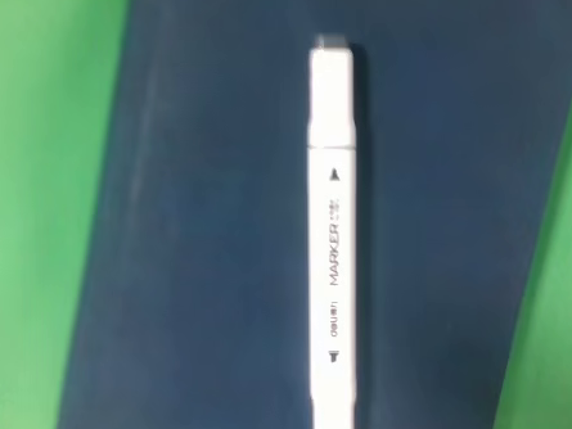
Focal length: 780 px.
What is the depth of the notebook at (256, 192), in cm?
28.8
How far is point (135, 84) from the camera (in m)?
0.289
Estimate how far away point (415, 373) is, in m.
0.290
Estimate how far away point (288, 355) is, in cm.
29.2
